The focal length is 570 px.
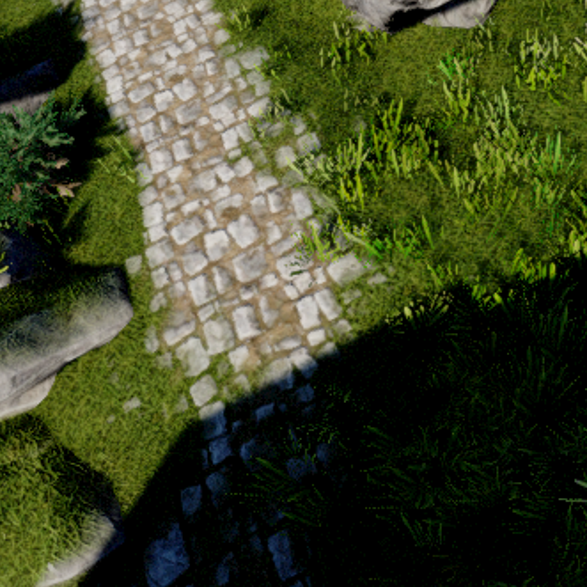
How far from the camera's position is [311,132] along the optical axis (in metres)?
6.89

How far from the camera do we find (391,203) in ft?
20.2

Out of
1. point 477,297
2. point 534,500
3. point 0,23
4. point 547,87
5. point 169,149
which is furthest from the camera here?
point 0,23

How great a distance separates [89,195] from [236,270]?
2601 mm

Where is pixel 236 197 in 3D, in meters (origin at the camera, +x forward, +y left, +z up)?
(6.79, 0.66, 1.19)

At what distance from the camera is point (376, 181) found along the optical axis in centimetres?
632

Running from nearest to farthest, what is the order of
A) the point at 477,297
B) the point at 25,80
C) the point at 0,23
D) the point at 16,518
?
1. the point at 477,297
2. the point at 16,518
3. the point at 25,80
4. the point at 0,23

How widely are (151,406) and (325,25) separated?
19.3ft

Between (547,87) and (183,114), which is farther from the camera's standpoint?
(183,114)

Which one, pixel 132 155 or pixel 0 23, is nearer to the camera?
pixel 132 155

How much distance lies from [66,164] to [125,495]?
4377 millimetres

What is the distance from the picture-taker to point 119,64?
8676 mm

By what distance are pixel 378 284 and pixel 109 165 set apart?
13.8 ft

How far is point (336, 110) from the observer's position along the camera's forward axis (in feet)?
23.3

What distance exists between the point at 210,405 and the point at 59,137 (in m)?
4.45

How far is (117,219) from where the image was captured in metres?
7.21

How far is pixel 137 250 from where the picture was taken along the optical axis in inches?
271

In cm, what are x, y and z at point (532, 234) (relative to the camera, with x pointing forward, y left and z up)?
(551, -241, 61)

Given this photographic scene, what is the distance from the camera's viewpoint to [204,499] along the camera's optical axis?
17.6 ft

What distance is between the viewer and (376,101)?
6858 millimetres

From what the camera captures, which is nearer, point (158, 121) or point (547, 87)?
point (547, 87)

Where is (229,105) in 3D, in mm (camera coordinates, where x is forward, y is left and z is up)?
(7545, 852, 2588)

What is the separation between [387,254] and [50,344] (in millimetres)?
3589
